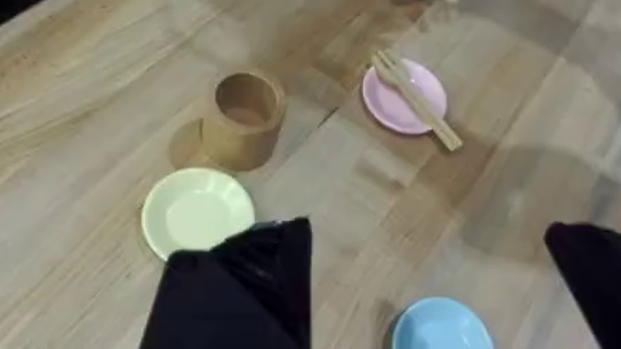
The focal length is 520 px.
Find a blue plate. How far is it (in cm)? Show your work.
Location: (442, 341)
Edges: (393, 336), (489, 336)
Apparent span = 489 - 393 = 96 px
Actual span ≈ 7.4 cm
Distance = focal length × actual span / apparent span = 520 × 7.4 / 96 = 40.1 cm
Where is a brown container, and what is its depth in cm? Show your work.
Location: (247, 108)
Edges: (227, 166), (258, 73)
Apparent span = √((258 - 227)² + (166 - 73)²) = 98 px
Actual span ≈ 7.4 cm
Distance = focal length × actual span / apparent span = 520 × 7.4 / 98 = 39.3 cm
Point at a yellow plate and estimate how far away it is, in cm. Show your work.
Location: (198, 208)
Edges: (142, 222), (249, 196)
Apparent span = √((249 - 142)² + (222 - 196)²) = 110 px
Actual span ≈ 7.8 cm
Distance = focal length × actual span / apparent span = 520 × 7.8 / 110 = 36.9 cm
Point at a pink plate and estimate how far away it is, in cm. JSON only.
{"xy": [389, 107], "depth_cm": 46.1}
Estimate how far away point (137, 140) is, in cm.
40.0
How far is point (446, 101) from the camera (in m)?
0.49
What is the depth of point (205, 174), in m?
0.39
